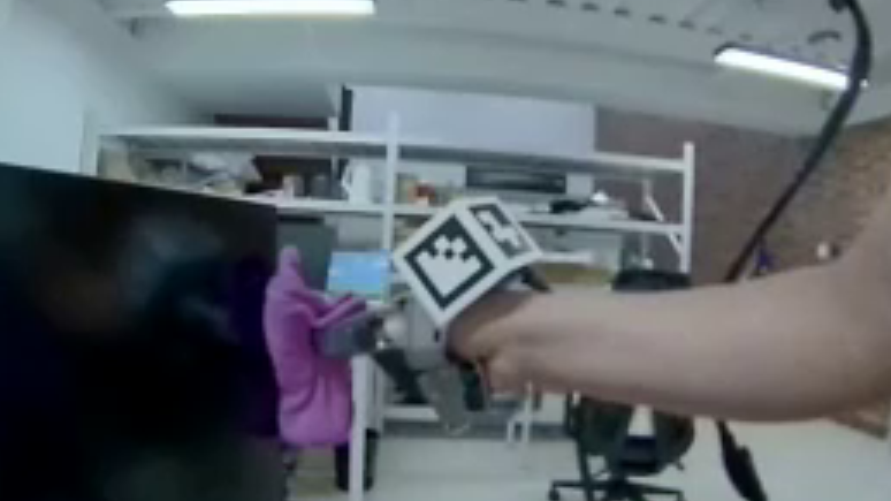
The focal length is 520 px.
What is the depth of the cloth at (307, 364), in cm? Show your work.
Actual size ≈ 13.2 cm
Endpoints: (298, 447), (316, 293)
Size in pixels = √((316 - 298)² + (447 - 293)²) = 155 px
Distance from the camera = focal length × actual size / size in pixels = 520 × 13.2 / 155 = 44.3 cm
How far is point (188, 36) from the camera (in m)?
3.175
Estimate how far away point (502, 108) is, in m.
4.389
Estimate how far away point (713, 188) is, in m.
4.537
